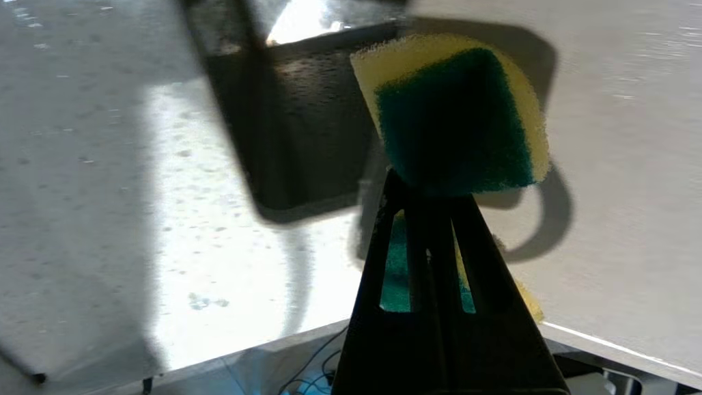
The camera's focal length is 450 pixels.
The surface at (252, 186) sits 23.9 cm from the camera.
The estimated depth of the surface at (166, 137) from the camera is 20.1 cm.
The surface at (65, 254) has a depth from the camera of 22.8 cm.
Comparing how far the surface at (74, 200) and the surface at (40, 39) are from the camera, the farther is the surface at (74, 200).
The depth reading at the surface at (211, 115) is 20.1 cm.
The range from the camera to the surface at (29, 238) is 21.8 cm.
